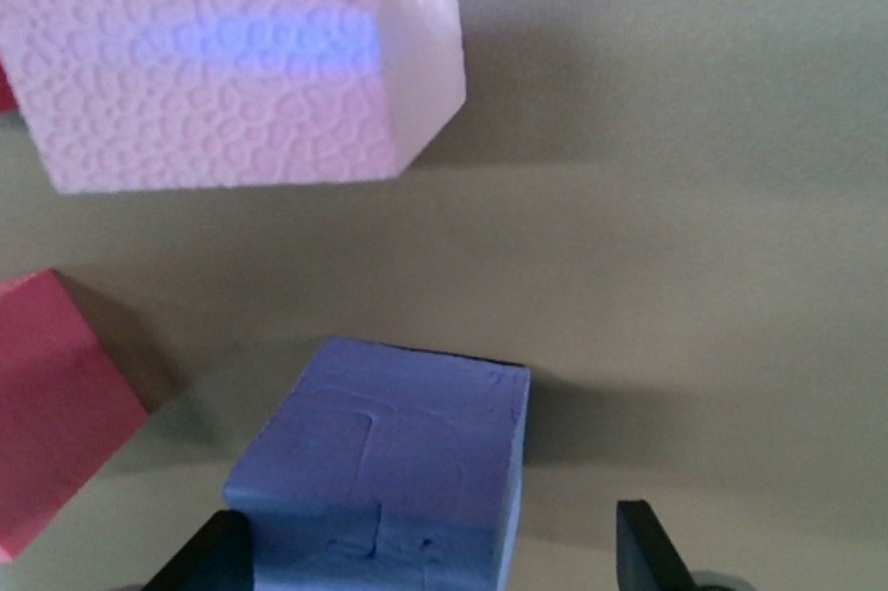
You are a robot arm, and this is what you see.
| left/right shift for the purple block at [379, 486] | Left: 0.011 meters |
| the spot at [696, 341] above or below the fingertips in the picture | Above |
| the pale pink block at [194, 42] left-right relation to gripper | Left |
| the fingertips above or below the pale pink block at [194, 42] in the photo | Below |
